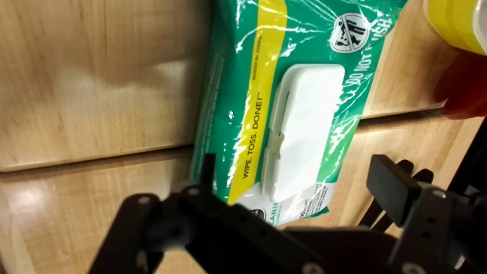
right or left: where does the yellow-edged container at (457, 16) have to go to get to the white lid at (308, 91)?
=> Left.
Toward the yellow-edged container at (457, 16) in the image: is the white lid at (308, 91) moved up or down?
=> Up.
